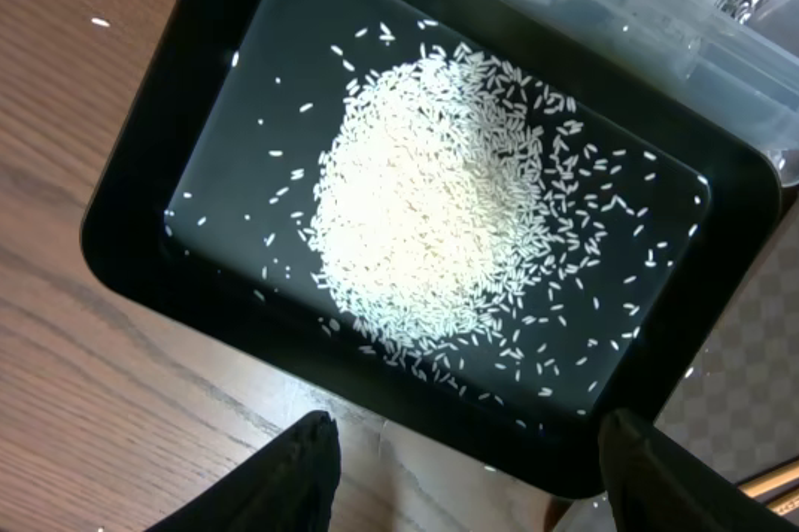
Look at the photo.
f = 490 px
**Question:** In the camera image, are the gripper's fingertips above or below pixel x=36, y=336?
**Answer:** below

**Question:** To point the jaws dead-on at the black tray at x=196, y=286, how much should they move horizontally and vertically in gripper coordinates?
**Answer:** 13.7 cm to the left, 4.6 cm down

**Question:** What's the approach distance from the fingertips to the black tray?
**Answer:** 14.4 cm

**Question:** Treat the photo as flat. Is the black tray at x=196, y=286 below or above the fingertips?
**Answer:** above

